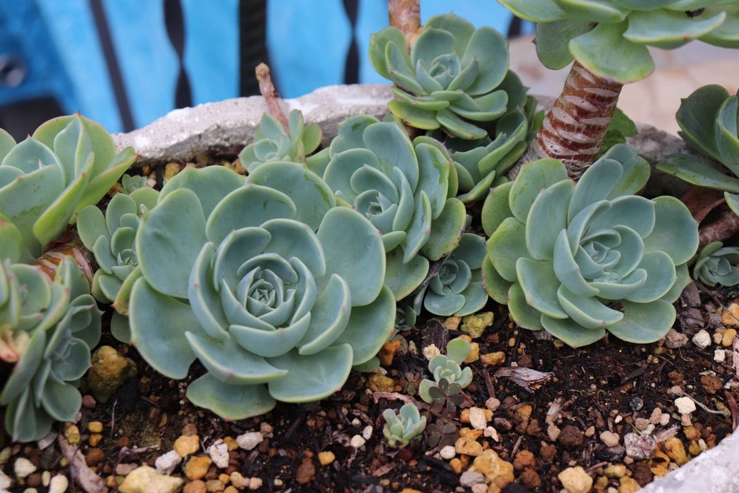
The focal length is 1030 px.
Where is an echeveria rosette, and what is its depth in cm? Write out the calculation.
Pixel: (258, 288)
Opposite edges: (136, 248), (391, 330)
Span in the image = √((391 − 136)² + (330 − 248)²) = 268 px
True span ≈ 12.5 cm
Distance = focal length × true span / span in the image = 1030 × 12.5 / 268 = 48.0 cm
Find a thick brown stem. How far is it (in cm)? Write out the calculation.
Pixel: (579, 121)
Opposite edges: (561, 159), (596, 76)
Span in the image = √((596 − 561)² + (159 − 76)²) = 90 px
True span ≈ 4.8 cm
Distance = focal length × true span / span in the image = 1030 × 4.8 / 90 = 54.9 cm
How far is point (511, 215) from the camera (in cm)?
54.3
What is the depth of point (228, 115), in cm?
62.2
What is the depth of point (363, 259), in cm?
49.2
